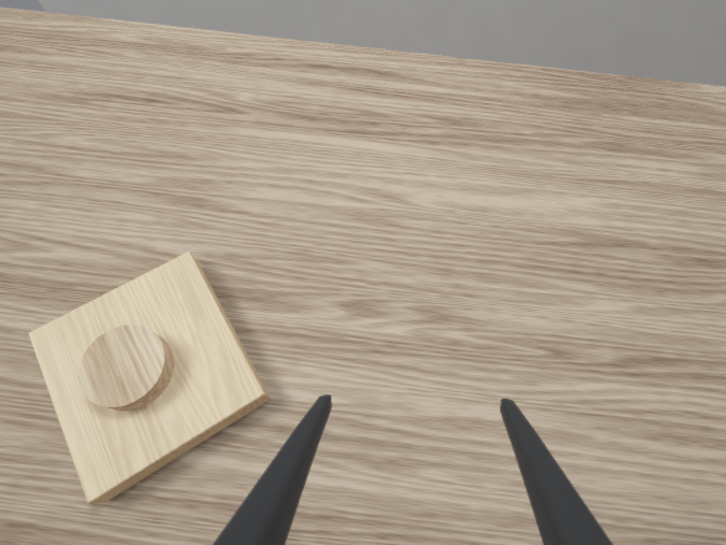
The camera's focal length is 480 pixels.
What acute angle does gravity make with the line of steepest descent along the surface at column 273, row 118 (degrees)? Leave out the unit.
90
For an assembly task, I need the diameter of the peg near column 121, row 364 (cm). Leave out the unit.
3.7
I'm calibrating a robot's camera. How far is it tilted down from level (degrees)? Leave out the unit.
67
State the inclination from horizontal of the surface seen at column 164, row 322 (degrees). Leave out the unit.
0
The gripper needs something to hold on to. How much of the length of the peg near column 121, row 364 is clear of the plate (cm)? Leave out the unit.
1.2
